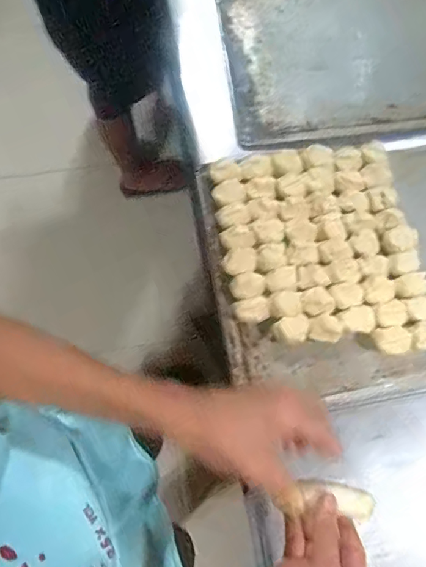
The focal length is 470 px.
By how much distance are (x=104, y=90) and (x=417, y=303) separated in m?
1.081

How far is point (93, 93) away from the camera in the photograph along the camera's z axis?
51.66 inches

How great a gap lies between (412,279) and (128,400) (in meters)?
0.368

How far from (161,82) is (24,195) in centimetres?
66.6

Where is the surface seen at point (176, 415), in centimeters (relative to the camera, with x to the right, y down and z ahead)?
(-3.1, 11.1, 40.9)

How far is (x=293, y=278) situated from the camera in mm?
573

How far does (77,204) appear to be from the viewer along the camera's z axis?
163.1 centimetres

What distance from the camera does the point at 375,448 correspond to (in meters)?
0.556

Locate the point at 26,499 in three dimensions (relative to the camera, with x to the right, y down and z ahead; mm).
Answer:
(-141, 162, 370)

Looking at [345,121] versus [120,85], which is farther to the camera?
[120,85]

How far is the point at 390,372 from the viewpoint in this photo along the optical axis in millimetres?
573

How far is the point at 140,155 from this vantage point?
148.2 cm

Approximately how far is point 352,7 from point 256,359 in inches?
21.11

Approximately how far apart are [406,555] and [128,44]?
1.182 metres

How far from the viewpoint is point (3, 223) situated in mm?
1668

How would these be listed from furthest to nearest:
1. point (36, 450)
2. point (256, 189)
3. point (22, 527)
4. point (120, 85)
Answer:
1. point (120, 85)
2. point (256, 189)
3. point (36, 450)
4. point (22, 527)

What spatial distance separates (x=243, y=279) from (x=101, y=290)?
1271 millimetres

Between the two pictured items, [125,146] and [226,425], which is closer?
[226,425]

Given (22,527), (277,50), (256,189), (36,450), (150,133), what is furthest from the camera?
(150,133)

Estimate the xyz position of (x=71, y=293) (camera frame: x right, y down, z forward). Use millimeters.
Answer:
(-530, 34, 1772)

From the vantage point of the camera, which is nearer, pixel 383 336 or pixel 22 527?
pixel 22 527

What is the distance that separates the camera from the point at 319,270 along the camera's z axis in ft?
1.894

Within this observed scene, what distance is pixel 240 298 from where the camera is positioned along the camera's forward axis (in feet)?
1.828
